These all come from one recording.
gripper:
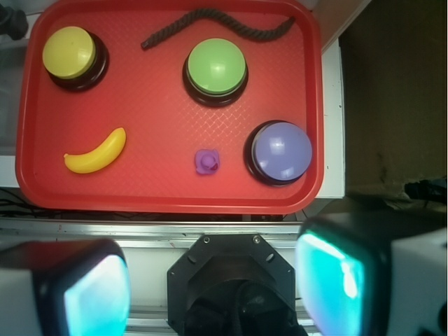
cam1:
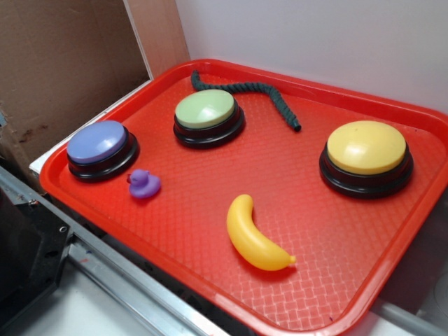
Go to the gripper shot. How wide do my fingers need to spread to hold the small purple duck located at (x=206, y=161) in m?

0.031 metres

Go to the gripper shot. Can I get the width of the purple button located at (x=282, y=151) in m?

0.076 metres

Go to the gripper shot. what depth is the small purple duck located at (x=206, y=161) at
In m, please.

0.284 metres

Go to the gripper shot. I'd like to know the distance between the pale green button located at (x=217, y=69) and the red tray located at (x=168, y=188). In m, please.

0.162 metres

